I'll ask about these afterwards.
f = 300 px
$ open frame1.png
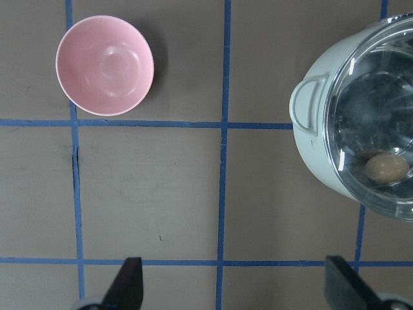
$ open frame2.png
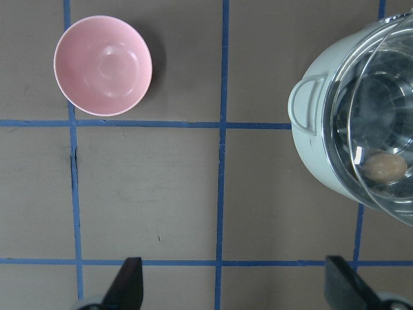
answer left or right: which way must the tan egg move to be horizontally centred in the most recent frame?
Left
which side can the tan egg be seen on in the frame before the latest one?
Right
